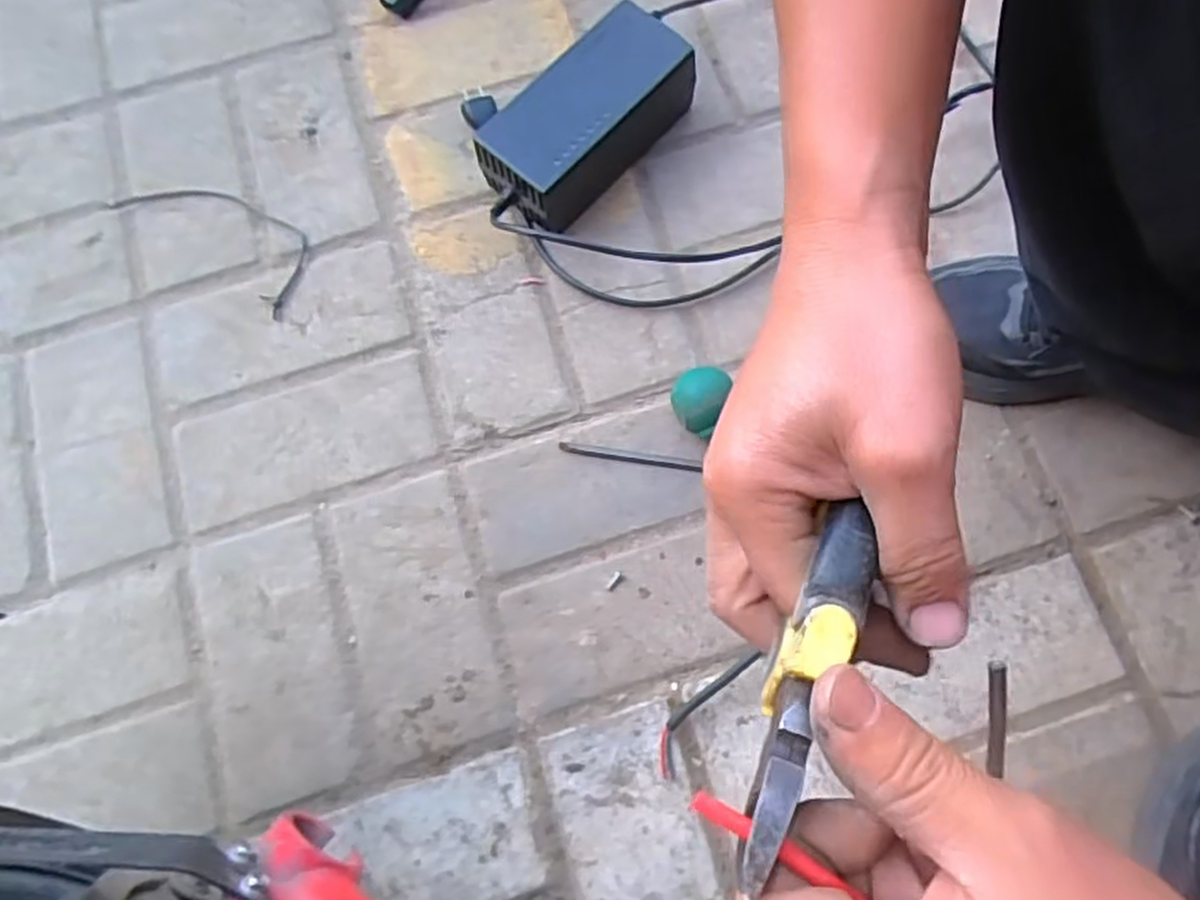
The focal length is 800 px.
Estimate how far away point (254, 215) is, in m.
0.63
